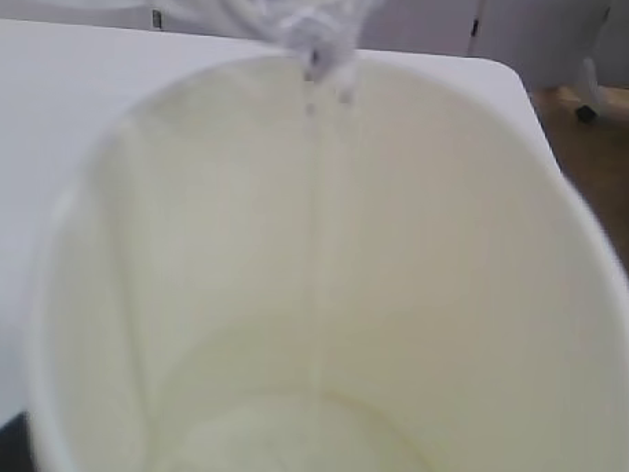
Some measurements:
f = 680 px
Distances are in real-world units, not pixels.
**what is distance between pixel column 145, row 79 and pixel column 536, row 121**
About 11.6 inches apart.

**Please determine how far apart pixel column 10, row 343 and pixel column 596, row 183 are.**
Roughly 63.8 inches.

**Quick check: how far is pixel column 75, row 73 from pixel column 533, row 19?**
About 58.2 inches, straight-line.

